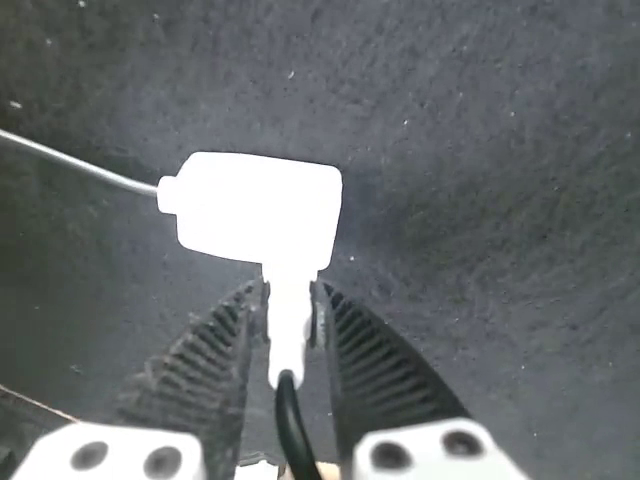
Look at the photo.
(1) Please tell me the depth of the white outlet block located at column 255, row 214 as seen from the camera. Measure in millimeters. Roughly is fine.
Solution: 135 mm
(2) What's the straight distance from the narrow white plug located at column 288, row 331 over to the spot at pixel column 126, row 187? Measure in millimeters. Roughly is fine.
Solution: 74 mm
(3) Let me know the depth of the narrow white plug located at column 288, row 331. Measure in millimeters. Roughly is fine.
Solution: 120 mm
